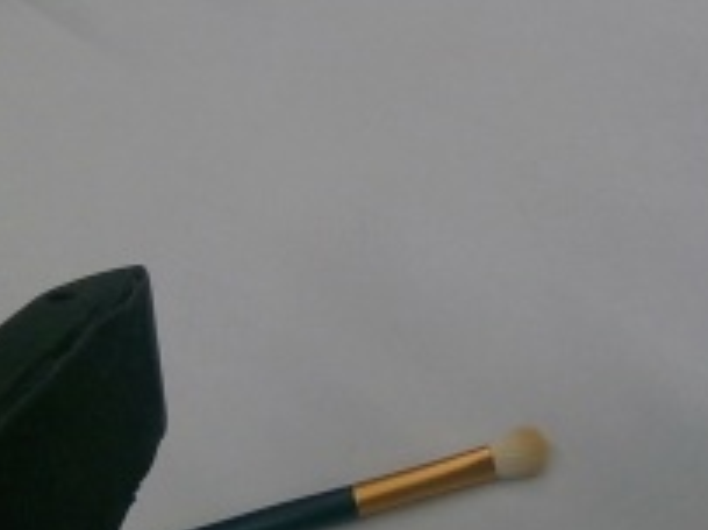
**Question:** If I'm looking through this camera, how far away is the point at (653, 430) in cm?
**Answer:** 18.7 cm.

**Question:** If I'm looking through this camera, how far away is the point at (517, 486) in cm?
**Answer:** 18.4 cm.

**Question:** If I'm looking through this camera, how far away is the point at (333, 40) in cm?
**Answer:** 29.3 cm.

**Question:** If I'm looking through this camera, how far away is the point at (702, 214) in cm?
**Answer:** 22.5 cm.

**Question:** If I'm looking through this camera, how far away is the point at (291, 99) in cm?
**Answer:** 27.6 cm.

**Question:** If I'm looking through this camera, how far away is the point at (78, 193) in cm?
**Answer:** 25.8 cm.

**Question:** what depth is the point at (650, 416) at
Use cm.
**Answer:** 19.0 cm.

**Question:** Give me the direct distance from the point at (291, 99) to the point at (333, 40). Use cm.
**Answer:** 3.5 cm.

